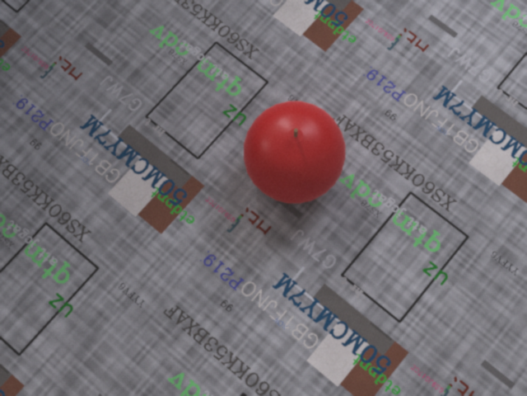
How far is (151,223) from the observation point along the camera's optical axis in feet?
2.174

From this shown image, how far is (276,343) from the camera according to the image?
637 millimetres

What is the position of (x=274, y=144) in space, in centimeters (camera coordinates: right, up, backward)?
(0.7, 3.6, -61.1)

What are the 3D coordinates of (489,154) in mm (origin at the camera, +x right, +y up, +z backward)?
(168, 32, -676)

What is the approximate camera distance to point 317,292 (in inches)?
25.47

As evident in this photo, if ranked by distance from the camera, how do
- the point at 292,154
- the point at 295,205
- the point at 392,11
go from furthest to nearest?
the point at 392,11 → the point at 295,205 → the point at 292,154

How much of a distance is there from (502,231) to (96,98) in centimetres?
31.7

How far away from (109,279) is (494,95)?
318mm

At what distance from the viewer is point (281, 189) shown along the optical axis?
62.0 centimetres

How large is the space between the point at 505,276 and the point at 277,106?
203 mm

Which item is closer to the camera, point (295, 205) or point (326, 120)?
point (326, 120)

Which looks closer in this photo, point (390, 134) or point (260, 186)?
point (260, 186)

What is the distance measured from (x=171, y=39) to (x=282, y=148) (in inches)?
6.14

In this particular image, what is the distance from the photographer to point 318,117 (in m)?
0.621

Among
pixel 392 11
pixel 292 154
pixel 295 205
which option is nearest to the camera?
pixel 292 154

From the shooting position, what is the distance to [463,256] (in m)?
0.654

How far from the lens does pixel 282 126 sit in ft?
2.015

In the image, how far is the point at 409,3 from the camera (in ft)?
2.339

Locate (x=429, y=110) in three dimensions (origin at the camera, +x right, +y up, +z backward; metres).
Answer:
(0.125, 0.066, -0.687)

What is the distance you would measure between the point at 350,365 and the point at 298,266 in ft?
0.259

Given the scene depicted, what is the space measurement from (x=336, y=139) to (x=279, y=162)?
43mm

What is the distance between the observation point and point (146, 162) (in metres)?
0.676

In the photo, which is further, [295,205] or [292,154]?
[295,205]
